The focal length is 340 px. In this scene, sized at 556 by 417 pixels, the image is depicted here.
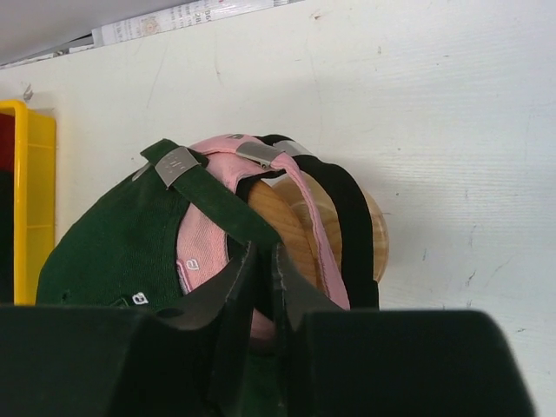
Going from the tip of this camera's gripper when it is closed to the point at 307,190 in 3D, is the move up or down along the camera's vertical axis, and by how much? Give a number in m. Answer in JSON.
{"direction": "up", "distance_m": 0.028}

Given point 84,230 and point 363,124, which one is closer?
point 84,230

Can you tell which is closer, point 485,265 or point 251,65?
point 485,265

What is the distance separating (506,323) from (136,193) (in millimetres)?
332

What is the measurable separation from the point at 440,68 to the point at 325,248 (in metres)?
0.260

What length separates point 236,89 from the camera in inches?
16.26

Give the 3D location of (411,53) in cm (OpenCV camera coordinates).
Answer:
(13.2, -15.9, 33.4)

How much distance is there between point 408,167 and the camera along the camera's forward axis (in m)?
0.338

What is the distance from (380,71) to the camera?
13.62 inches

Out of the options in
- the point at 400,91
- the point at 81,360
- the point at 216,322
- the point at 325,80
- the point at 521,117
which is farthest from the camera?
the point at 325,80

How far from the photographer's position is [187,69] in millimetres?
442

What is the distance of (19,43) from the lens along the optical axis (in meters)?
0.559

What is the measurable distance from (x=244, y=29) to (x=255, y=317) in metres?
0.377

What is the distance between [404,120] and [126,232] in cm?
28.6

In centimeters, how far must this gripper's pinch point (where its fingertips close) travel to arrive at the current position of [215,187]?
3.7

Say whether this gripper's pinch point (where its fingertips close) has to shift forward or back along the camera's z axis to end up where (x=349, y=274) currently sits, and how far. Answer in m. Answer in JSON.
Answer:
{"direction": "forward", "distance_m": 0.023}

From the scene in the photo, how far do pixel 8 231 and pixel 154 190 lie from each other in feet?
1.673

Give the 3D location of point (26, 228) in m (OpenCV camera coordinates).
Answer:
(-0.378, 0.022, 0.505)

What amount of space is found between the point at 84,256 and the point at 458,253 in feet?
1.019

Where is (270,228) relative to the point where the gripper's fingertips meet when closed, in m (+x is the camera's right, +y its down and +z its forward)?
(0.003, -0.010, -0.002)

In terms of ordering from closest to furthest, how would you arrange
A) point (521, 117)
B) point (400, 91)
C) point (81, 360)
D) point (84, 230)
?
1. point (81, 360)
2. point (84, 230)
3. point (521, 117)
4. point (400, 91)

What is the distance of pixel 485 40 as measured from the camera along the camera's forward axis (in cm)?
30.8

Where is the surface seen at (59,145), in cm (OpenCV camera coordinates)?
(-35.5, -11.1, 54.6)

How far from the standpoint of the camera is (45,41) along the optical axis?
554mm

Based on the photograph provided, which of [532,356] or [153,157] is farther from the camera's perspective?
[532,356]

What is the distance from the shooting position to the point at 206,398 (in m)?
0.062

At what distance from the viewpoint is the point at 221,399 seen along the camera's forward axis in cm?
7.2
